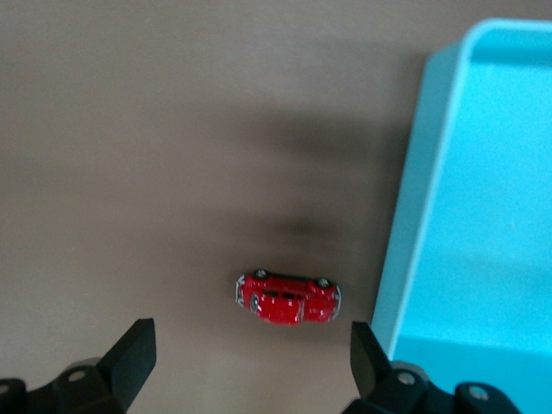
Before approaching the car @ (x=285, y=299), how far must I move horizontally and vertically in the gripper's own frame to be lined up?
2.0 cm right, then 5.6 cm down
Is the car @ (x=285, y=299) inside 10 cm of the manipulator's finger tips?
No
